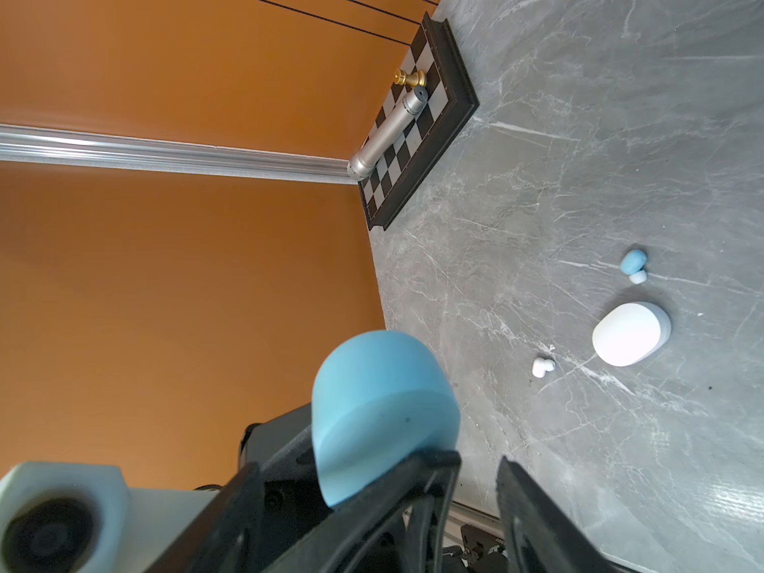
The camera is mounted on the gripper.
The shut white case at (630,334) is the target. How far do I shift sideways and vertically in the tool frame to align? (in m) right: 0.210 m; down: 0.069 m
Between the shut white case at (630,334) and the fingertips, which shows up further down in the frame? the fingertips
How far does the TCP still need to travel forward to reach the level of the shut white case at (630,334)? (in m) ~0.176 m
